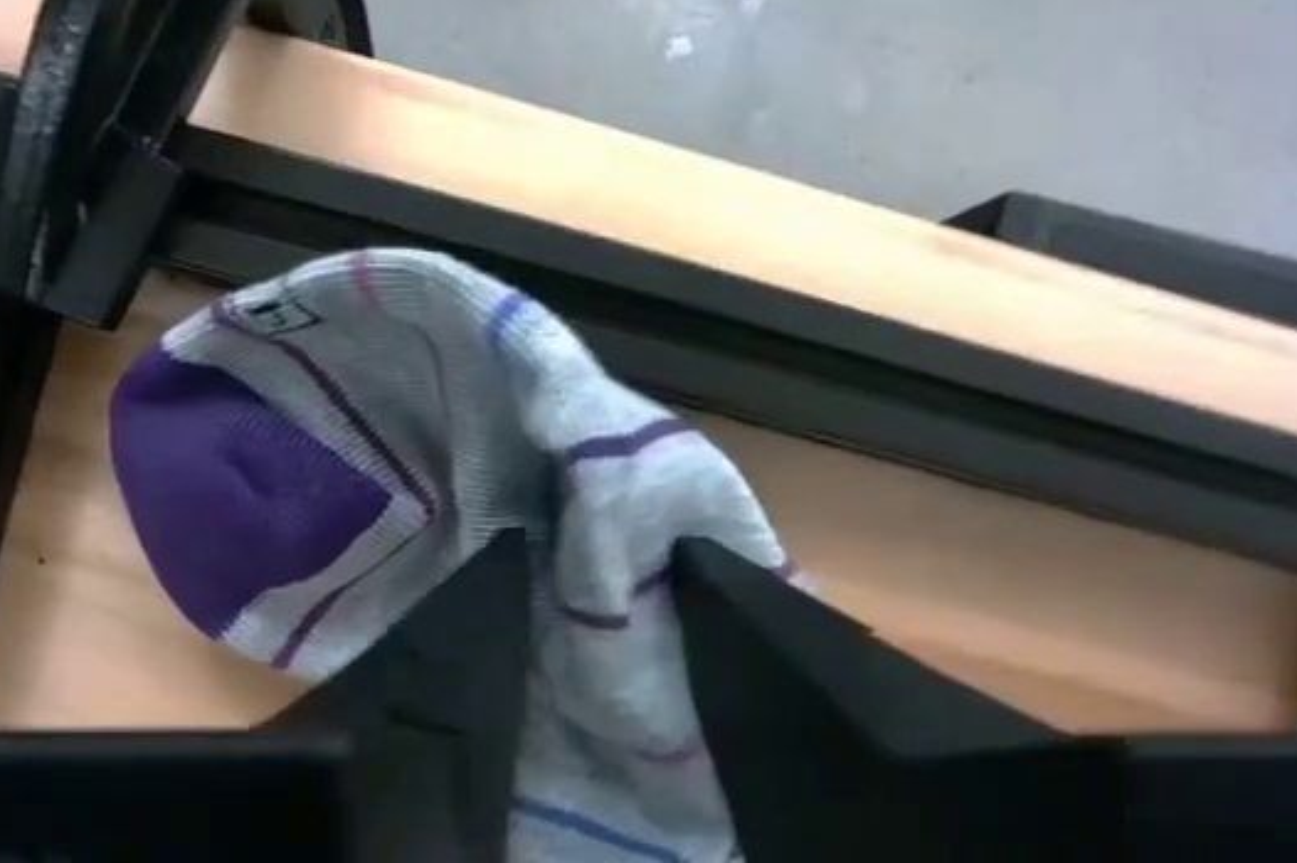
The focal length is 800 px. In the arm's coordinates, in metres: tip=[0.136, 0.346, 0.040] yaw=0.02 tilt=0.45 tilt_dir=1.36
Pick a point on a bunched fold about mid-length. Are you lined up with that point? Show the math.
Bunched fold about mid-length: pixel (605, 639)
Going straight down, the gripper lands at: (605, 565)
Offset right in the image ≈ -0.001 m
Offset up in the image ≈ -0.009 m
Image right, in the arm's axes = (cos(yaw), sin(yaw)) = (cos(0.02), sin(0.02)) = (1.000, 0.020)
Image up, in the arm's axes = (-sin(yaw), cos(yaw)) = (-0.020, 1.000)
Move = offset right * image right + offset up * image up = -0.001 * (1.000, 0.020) + (-0.009) * (-0.020, 1.000) = (-0.001, -0.009) m
New position = tip + move = (0.136, 0.346) + (-0.001, -0.009) = (0.135, 0.337) m
Length of the move = sqrt((-0.001)^2 + (-0.009)^2) = 0.009 m
Lined up (within 0.02 m)? 0.009 < 0.02, so yes
